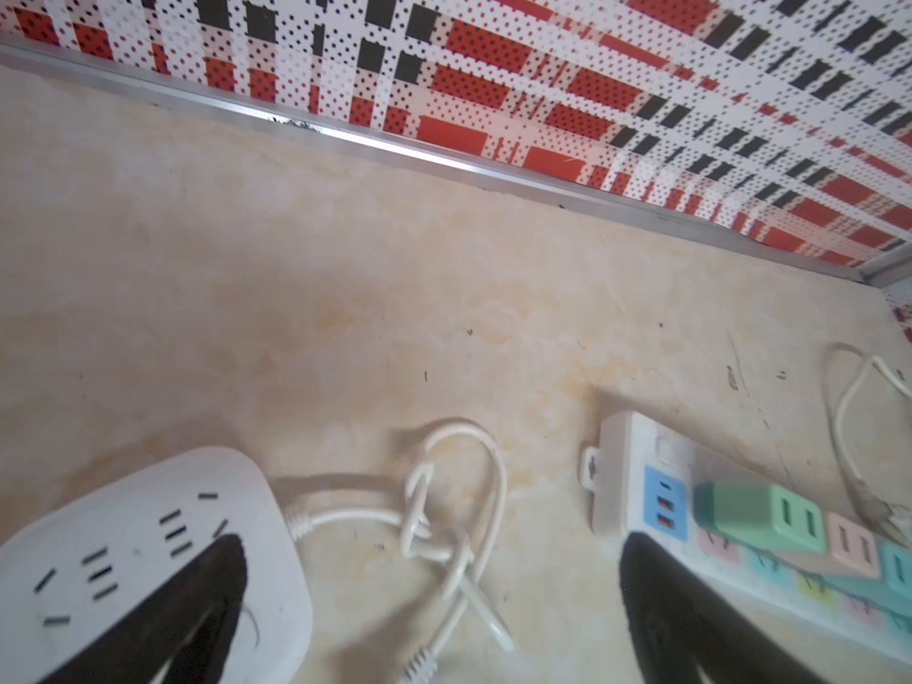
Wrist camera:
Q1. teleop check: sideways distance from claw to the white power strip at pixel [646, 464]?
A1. Right 137 millimeters.

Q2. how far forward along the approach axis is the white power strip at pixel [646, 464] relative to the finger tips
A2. 122 millimeters.

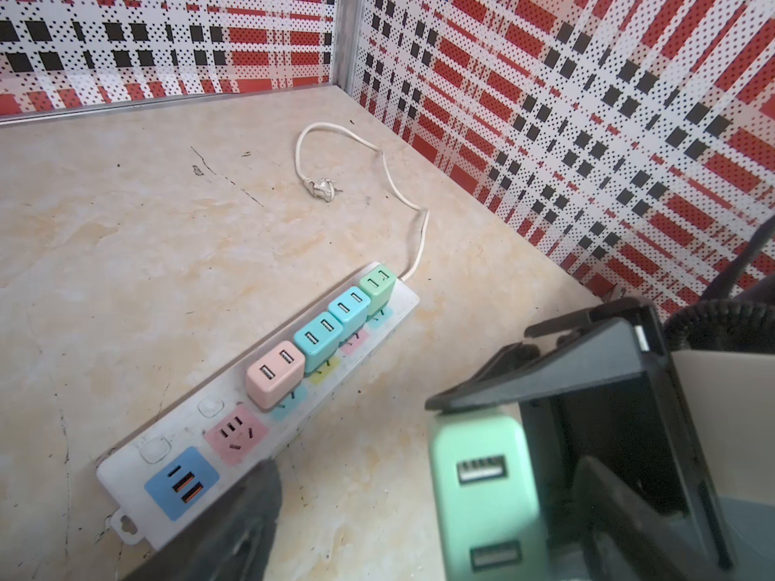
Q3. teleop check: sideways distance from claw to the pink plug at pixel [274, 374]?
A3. Left 117 millimeters.

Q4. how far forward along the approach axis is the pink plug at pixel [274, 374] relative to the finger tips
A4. 140 millimeters.

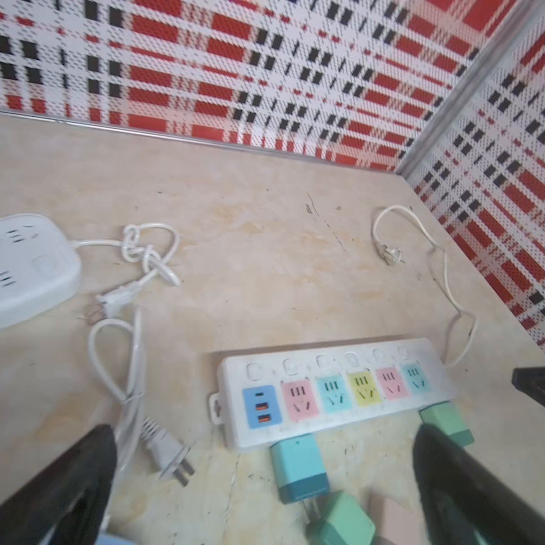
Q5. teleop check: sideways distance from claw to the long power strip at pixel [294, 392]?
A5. Right 33 millimeters.

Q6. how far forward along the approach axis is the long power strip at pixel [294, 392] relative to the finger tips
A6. 160 millimeters.

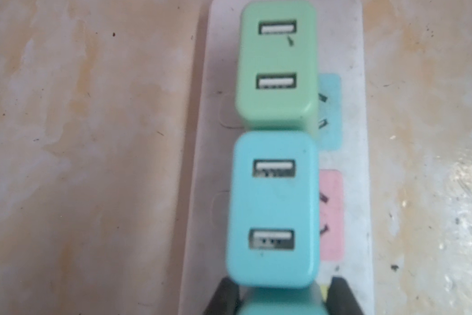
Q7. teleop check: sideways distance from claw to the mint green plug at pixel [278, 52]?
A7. Left 1 millimeter.

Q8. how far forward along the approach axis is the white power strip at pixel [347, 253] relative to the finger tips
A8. 25 millimeters.

